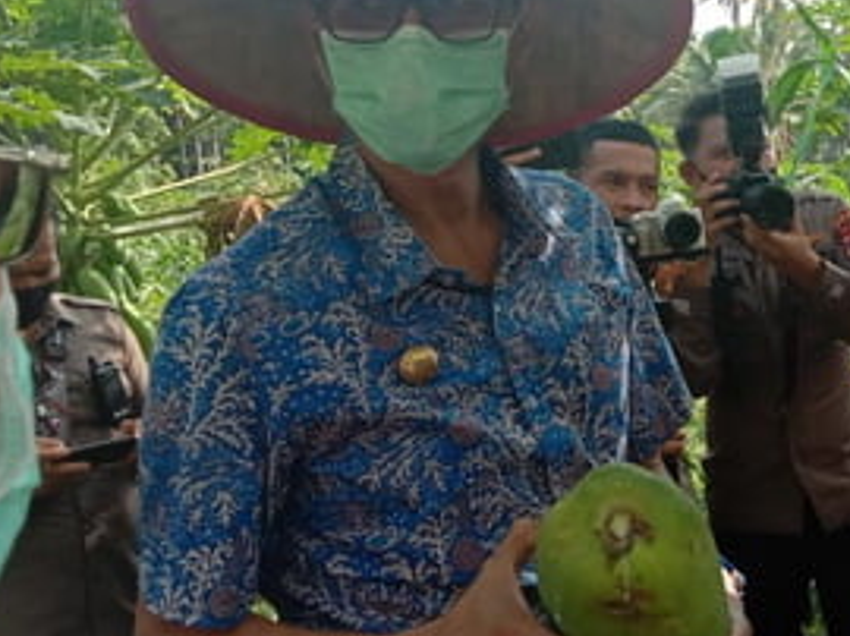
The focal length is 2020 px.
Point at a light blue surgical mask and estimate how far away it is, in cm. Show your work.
Location: (420, 92)
Edges: (335, 89), (508, 99)
Span in pixels = sqrt((508 - 335)^2 + (99 - 89)^2) = 173 px
Physical span: about 15.1 cm
Depth = focal length * physical span / span in pixels = 2020 * 15.1 / 173 = 176.3 cm
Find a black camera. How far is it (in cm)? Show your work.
Location: (750, 146)
Edges: (735, 55), (769, 228)
Span in pixels = sqrt((769 - 735)^2 + (228 - 55)^2) = 176 px
Physical span: about 24.0 cm
Depth = focal length * physical span / span in pixels = 2020 * 24.0 / 176 = 275.5 cm
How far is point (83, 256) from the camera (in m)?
3.317
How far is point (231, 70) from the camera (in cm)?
196.6
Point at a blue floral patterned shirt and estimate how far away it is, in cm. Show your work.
Location: (382, 432)
Edges: (143, 533), (634, 281)
Span in pixels = sqrt((634 - 143)^2 + (533 - 281)^2) = 552 px
Physical span: about 43.9 cm
Depth = focal length * physical span / span in pixels = 2020 * 43.9 / 552 = 160.6 cm
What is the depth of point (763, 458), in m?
2.809
